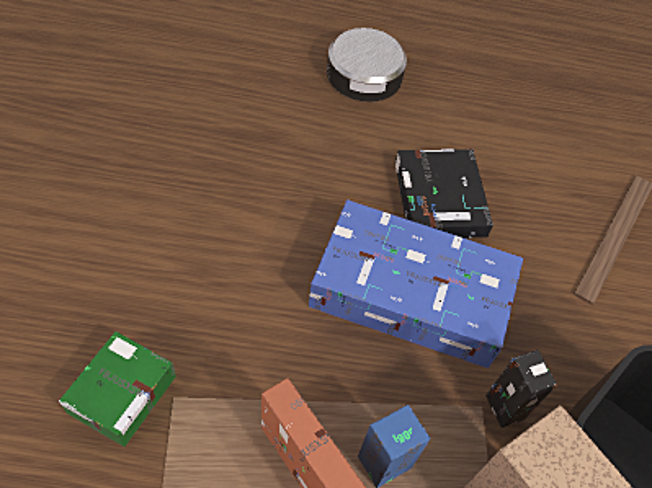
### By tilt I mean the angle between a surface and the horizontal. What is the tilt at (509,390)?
90 degrees

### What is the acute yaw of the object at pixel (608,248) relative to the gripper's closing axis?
57 degrees

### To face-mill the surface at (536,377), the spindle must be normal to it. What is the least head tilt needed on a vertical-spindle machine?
1 degree

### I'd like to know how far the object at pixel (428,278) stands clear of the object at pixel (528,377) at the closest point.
0.022 metres

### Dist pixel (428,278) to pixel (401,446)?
0.171 metres

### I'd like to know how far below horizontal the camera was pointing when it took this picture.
56 degrees

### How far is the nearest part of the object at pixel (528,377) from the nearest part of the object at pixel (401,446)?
0.087 metres

